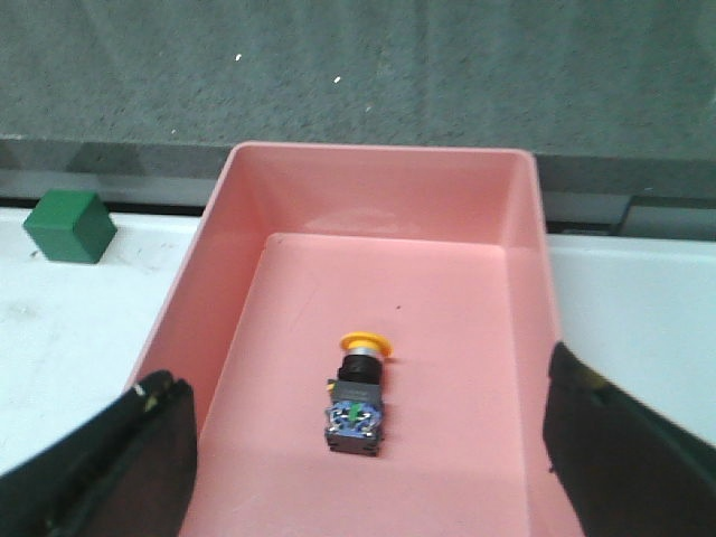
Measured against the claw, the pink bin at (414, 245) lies right.
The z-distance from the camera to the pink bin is 503 mm.
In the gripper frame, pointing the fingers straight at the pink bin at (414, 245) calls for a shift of 49 mm right and 97 mm down.
